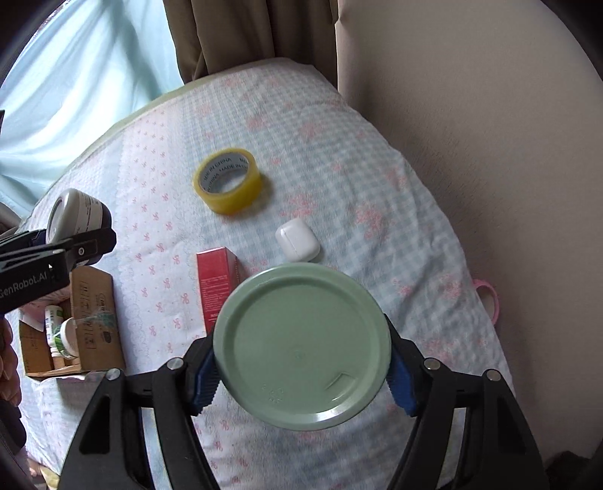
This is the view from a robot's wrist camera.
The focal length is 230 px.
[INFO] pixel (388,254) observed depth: 0.278 m
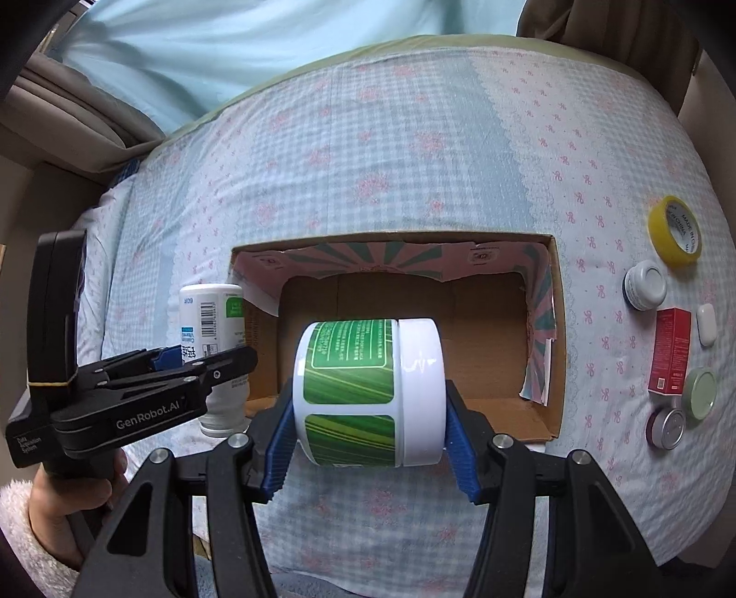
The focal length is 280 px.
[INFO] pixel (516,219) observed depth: 0.281 m
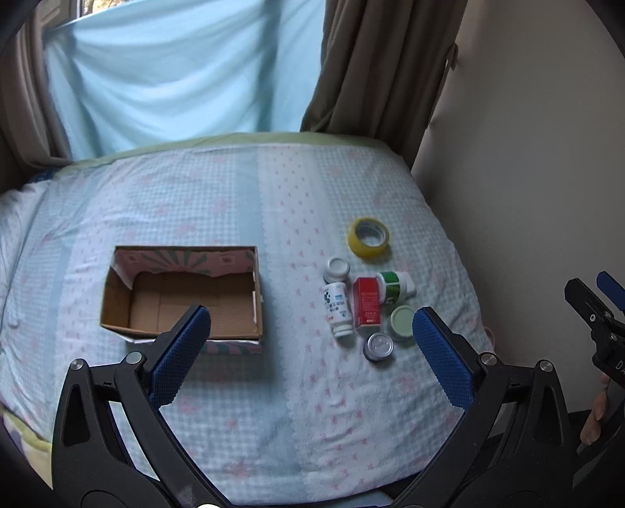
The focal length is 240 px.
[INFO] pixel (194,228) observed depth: 0.534 m
